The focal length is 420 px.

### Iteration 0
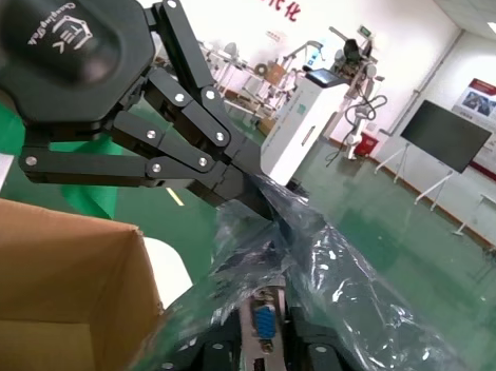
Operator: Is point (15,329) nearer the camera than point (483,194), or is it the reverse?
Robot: point (15,329)
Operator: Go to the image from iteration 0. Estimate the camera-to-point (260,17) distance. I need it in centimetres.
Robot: 634
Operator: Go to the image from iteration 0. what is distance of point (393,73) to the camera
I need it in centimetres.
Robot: 766

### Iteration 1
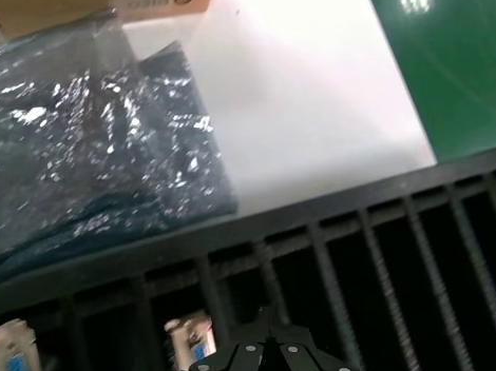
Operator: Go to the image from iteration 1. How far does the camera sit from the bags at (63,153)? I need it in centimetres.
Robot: 31
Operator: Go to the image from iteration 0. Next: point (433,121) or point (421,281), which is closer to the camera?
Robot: point (421,281)
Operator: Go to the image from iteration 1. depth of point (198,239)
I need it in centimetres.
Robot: 24
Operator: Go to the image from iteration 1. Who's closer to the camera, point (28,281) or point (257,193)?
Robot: point (28,281)
